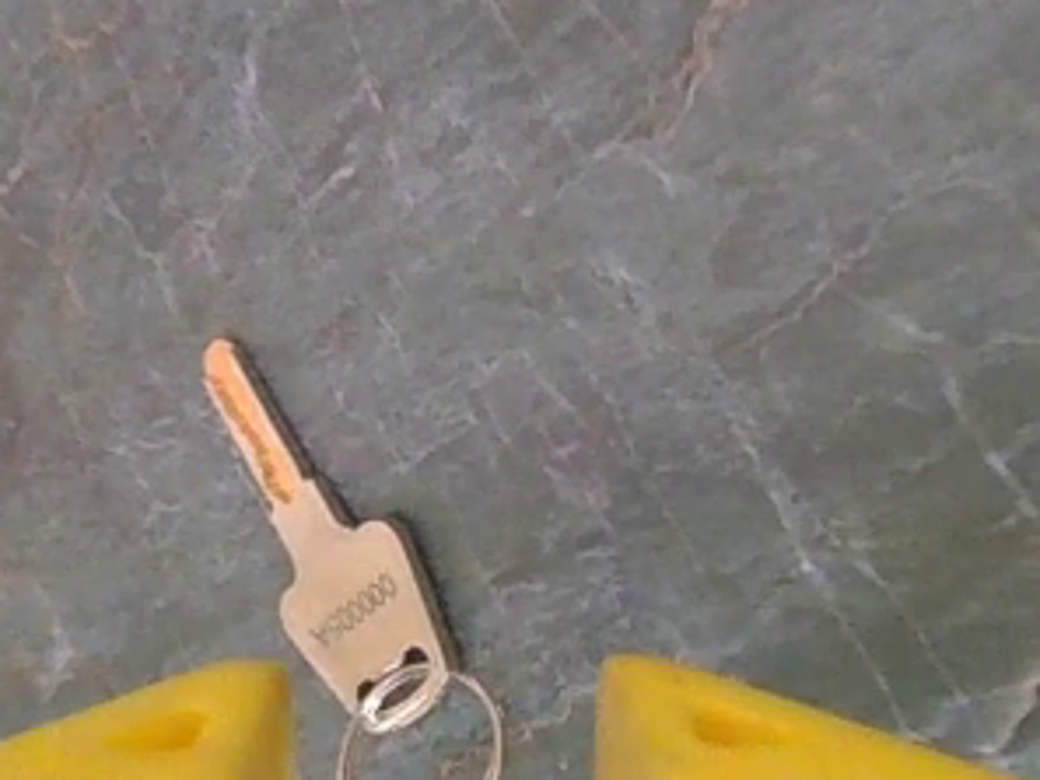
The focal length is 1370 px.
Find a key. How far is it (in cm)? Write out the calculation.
Pixel: (362, 610)
Edge pixels: (233, 340), (409, 721)
Size in pixels = sqrt((409 - 233)^2 + (721 - 340)^2) = 420 px
Real size ≈ 5.2 cm
Distance from the camera = focal length * real size / size in pixels = 1370 * 5.2 / 420 = 17.0 cm
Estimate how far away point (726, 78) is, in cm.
13.9
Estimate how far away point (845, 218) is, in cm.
13.3
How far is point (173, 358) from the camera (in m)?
0.18
